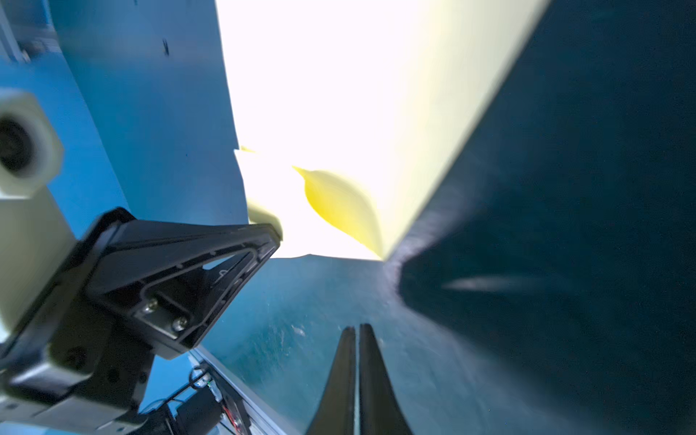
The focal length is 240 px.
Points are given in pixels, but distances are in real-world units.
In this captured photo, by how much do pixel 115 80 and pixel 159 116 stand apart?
16.1 centimetres

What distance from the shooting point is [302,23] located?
0.084 m

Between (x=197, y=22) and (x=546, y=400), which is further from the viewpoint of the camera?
(x=197, y=22)

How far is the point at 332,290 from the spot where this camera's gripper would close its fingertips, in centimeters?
3.6

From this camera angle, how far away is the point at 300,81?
0.094 m

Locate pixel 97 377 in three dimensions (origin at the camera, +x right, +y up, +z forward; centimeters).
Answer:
(-11.5, -7.5, 11.1)

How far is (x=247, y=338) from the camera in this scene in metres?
0.256

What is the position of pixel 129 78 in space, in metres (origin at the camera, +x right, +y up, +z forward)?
(-0.237, 0.125, 0.262)

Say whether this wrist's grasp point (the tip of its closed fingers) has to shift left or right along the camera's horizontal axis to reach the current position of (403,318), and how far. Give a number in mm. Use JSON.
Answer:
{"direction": "right", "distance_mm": 24}

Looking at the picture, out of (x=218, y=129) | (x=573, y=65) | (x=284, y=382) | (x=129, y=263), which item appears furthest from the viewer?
(x=284, y=382)

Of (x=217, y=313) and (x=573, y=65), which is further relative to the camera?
(x=217, y=313)

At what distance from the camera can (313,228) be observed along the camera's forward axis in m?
0.118

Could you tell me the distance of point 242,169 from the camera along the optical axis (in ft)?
0.467

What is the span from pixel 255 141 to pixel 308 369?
15.5cm

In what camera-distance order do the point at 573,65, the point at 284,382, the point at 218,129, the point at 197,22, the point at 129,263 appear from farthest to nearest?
the point at 284,382
the point at 218,129
the point at 197,22
the point at 129,263
the point at 573,65

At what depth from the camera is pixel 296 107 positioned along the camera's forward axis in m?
0.099

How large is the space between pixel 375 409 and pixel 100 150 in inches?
32.09

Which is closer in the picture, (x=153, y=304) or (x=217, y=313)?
(x=153, y=304)

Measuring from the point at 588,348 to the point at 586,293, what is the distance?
15 millimetres

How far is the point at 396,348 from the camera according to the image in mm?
110

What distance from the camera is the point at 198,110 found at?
6.63 inches

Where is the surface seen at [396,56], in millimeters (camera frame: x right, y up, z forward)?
(13, 38, 68)

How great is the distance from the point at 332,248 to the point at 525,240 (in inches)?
2.95

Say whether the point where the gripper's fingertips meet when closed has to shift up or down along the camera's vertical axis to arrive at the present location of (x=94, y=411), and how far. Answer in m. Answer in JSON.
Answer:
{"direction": "down", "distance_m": 0.037}

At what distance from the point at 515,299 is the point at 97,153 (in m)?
0.835

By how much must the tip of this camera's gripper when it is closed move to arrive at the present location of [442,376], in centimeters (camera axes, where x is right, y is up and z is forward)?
(3.8, -1.5, 0.3)

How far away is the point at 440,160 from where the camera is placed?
0.233 feet
